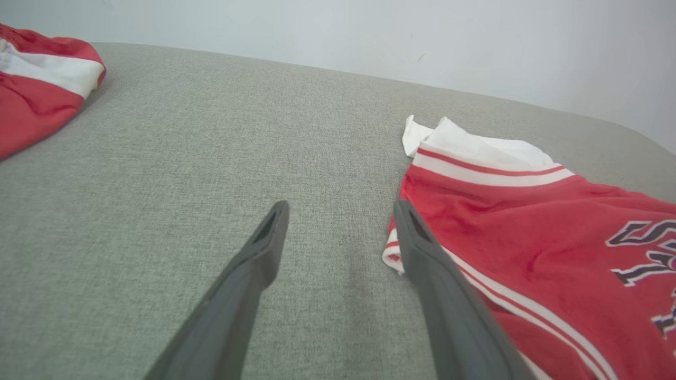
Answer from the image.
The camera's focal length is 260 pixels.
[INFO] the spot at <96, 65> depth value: 20.7 cm.
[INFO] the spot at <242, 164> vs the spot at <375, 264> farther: The spot at <242, 164>.
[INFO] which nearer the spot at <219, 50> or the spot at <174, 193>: The spot at <174, 193>.
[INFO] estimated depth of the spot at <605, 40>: 51.2 cm.
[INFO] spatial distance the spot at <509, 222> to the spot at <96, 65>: 34.2 cm.
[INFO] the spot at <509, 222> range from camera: 16.0 cm.
